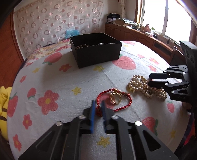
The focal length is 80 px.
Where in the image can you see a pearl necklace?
[141, 86]

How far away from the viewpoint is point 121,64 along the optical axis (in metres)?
0.210

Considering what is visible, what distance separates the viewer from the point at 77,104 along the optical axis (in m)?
0.130

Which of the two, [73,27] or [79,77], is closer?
[79,77]

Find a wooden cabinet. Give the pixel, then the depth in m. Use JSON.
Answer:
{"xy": [141, 35], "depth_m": 1.013}

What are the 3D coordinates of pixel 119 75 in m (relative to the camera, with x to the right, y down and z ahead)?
(0.052, -0.018, 0.177)

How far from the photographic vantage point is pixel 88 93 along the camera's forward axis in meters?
0.146

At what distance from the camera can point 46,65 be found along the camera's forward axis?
206 millimetres

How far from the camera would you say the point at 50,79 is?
0.544 feet

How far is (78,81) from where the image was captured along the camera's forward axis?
0.164m

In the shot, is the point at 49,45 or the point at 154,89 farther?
the point at 49,45

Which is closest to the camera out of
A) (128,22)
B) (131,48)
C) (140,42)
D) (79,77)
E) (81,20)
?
(79,77)

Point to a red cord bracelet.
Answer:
(124, 105)

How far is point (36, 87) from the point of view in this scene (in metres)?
0.147

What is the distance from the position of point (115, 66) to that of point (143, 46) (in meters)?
0.309

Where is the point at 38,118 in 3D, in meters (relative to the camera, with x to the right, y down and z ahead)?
(-0.118, 0.068, 0.102)

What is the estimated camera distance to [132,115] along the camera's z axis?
117 mm

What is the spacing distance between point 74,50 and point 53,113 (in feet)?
0.524

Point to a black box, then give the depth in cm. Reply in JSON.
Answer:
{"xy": [97, 49], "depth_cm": 16.9}

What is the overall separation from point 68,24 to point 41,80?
78.82 inches

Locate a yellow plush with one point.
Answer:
[4, 98]

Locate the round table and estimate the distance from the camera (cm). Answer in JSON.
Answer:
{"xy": [61, 80], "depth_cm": 16.5}

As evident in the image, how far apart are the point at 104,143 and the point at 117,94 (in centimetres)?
9.0
